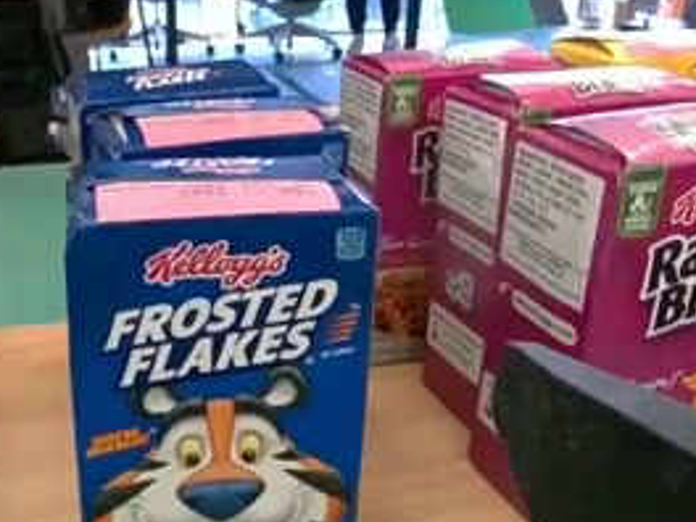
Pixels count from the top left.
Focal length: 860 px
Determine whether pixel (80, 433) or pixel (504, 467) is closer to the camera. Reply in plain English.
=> Pixel (80, 433), it seems.
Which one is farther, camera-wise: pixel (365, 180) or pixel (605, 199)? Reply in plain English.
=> Pixel (365, 180).
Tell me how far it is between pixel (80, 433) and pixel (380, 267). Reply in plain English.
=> About 16.5 cm.
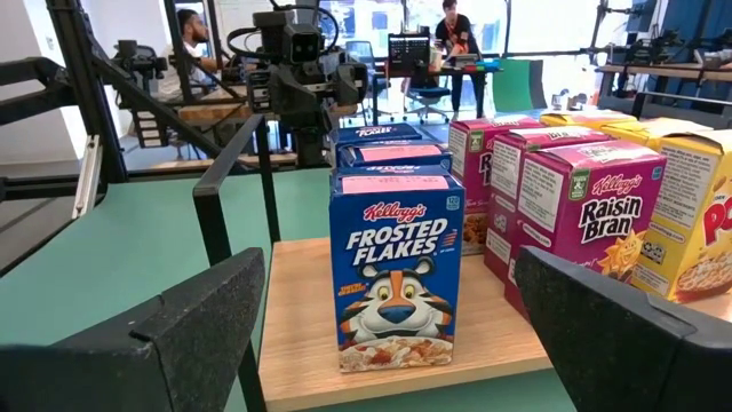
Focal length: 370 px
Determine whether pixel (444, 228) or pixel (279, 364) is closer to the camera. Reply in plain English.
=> Pixel (444, 228), it seems.
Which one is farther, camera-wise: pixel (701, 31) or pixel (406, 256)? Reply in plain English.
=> Pixel (701, 31).
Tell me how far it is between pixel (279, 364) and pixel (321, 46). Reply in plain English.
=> About 43.8 cm.
